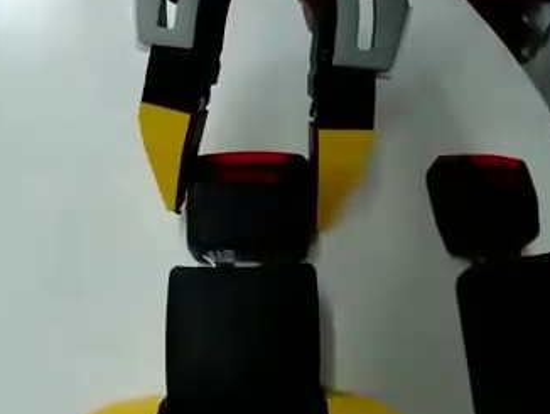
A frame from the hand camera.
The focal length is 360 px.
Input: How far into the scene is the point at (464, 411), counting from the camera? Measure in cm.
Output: 12
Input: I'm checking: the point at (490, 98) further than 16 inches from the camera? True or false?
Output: false
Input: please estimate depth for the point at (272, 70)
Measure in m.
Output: 0.21
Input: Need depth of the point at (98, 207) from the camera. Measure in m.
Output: 0.16
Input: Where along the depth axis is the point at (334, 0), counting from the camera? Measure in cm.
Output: 11
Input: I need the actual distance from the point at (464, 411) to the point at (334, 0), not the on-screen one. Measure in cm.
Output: 17
